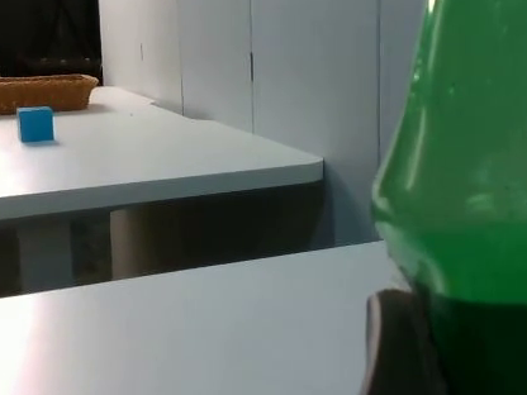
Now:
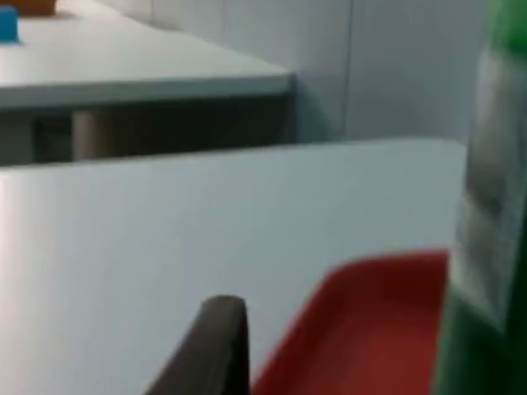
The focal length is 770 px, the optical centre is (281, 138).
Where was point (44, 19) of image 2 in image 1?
[79, 114]
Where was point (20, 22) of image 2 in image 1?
[56, 119]
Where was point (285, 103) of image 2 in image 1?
[320, 189]
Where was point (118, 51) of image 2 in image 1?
[151, 145]
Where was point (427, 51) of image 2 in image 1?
hidden
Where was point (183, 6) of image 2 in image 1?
[212, 95]
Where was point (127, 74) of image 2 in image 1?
[161, 171]
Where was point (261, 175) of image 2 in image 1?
[301, 283]
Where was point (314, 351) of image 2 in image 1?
out of view
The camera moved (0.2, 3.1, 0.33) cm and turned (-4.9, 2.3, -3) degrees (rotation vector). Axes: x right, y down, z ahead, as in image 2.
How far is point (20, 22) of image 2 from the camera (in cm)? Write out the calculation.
Match in image 1: (56, 119)
Lens distortion: small
Corrected for the turn = (56, 119) rotated by (4.9, -2.3, 3) degrees = (24, 39)
Disparity in y = 39 − 22 = 17 px
Pixels from centre = 39 − 138 = -99 px
Depth = (focal length × move down − pixels from centre × move ahead) / disparity = (770 × 3.1 − (-99) × 0.33) / 17 = (2387 − (-32.67)) / 17 = 2419.67 / 17 = 142.3 cm
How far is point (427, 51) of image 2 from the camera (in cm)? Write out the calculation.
Match in image 1: hidden, so can't triangulate
Estimated depth ≈ 73.9 cm
